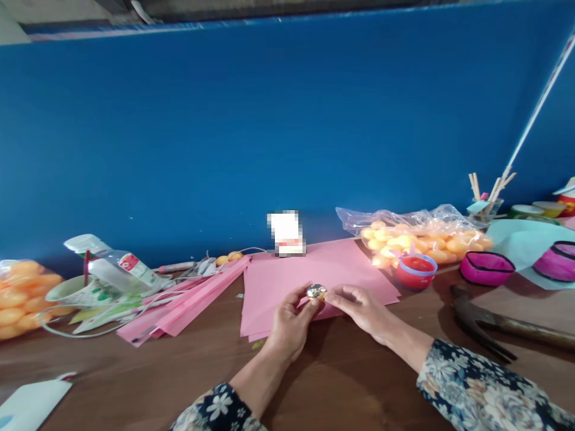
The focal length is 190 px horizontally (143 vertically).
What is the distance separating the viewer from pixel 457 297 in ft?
0.998

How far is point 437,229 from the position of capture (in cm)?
39.5

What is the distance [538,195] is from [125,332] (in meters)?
1.144

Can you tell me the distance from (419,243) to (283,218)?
1.130 ft

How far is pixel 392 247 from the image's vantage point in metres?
0.409

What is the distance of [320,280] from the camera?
408 mm

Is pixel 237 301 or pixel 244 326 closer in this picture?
pixel 244 326

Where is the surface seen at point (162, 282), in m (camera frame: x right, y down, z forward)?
(-0.304, 0.220, 0.497)

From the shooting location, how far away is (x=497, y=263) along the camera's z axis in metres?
0.330

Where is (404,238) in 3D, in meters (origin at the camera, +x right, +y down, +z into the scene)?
(0.266, 0.069, 0.398)

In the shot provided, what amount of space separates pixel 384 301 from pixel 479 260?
0.775 feet

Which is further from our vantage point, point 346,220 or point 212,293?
point 346,220

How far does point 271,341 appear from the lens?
268mm

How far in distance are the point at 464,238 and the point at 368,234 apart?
207mm

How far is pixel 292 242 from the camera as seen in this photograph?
1.710ft

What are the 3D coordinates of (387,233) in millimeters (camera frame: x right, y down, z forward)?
(246, 60, 436)

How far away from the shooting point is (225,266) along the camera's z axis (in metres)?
0.488

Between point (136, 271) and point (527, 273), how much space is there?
830 mm

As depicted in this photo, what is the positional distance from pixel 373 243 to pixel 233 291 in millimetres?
368

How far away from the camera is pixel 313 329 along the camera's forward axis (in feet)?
1.057
